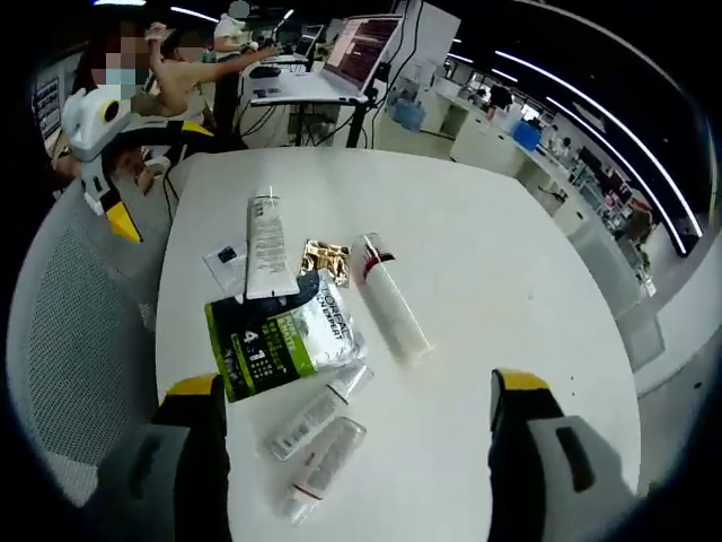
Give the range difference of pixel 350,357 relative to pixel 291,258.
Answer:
-6.0 cm.
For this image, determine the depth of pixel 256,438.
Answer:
16.6 cm.
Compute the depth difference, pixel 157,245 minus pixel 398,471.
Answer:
8.0 cm.
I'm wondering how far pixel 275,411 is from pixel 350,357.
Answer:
9.7 cm.
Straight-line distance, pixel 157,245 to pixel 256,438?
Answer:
29.1 cm.
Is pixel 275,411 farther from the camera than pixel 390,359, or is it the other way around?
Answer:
Pixel 390,359.
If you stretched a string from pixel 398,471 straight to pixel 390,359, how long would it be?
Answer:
12.9 cm.
